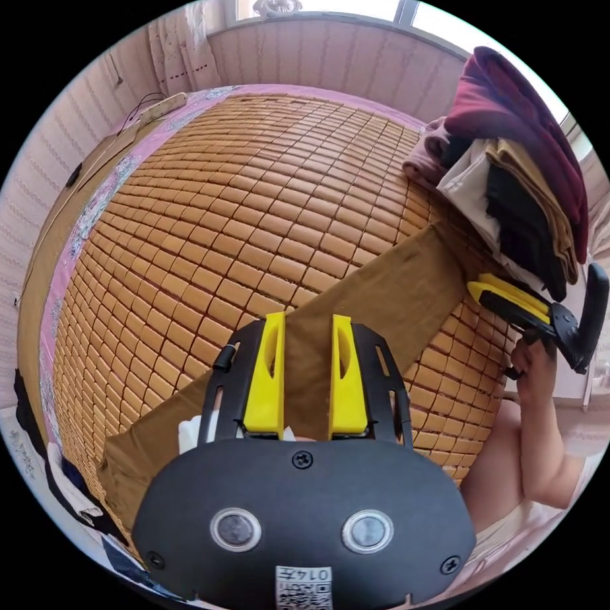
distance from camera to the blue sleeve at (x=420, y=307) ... No blue sleeve in this image.
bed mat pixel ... (x=222, y=208)
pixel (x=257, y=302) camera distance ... 19.2 centimeters.
